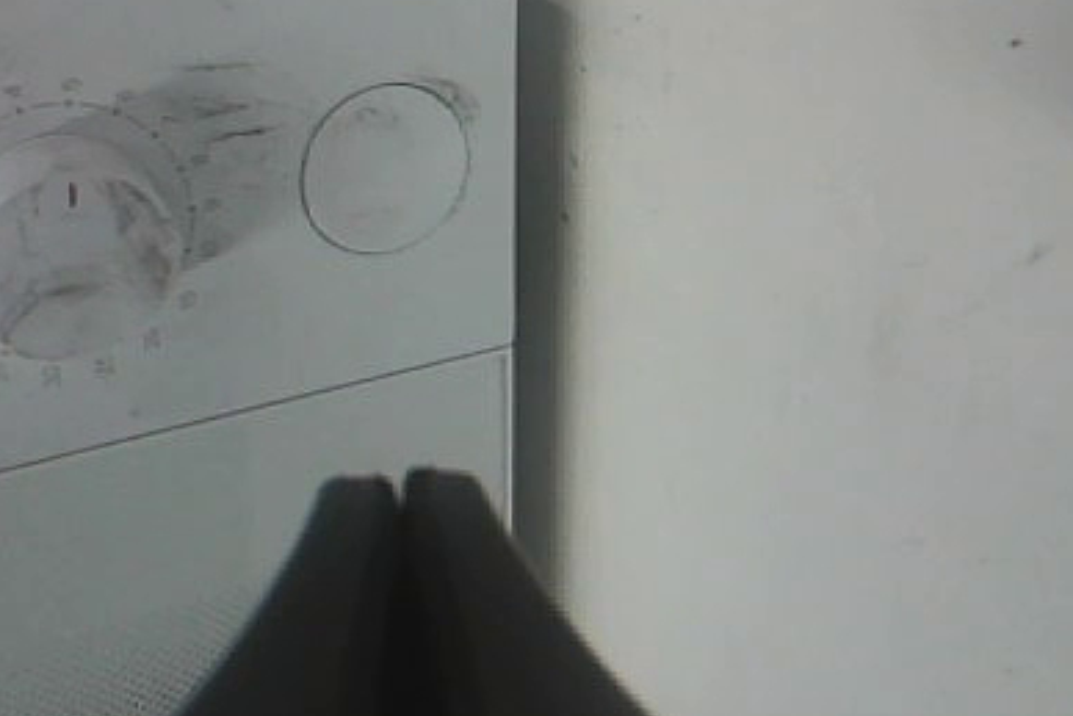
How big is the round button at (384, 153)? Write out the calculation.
Actual size ≈ 3.4 cm
Edge pixels: (384, 84), (384, 252)
Apparent size = 252 − 84 = 168 px
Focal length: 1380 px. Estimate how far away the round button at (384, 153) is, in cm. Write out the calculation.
Depth = focal length × actual size ÷ apparent size = 1380 × 3.4 ÷ 168 = 27.9 cm
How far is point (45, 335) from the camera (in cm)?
23.5
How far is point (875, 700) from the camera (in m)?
0.229
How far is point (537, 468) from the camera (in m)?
0.339
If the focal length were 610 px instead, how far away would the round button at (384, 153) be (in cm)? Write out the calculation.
Depth = focal length × actual size ÷ apparent size = 610 × 3.4 ÷ 168 = 12.3 cm
